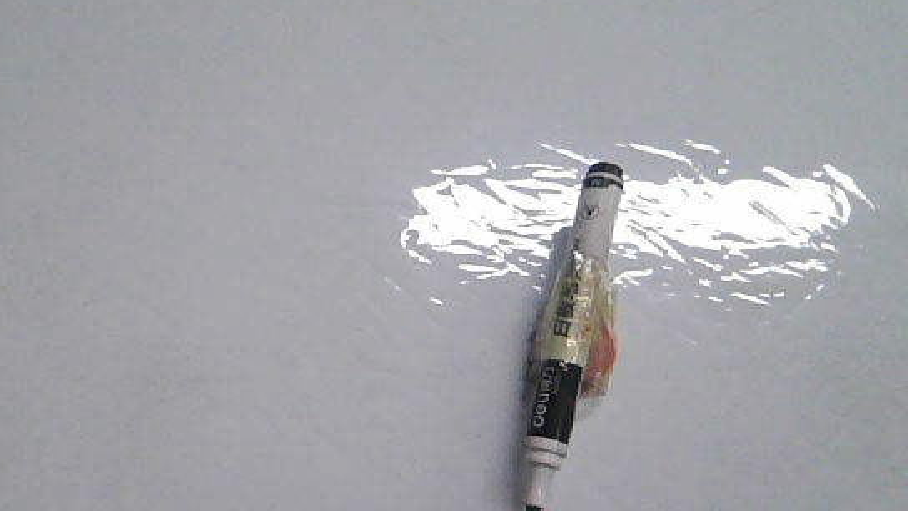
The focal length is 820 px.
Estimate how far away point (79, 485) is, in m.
0.289
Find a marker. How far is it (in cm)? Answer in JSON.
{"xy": [568, 319], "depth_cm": 29.0}
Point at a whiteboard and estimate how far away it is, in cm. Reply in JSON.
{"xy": [194, 246], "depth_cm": 32.1}
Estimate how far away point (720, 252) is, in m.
0.329
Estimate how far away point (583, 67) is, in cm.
35.6
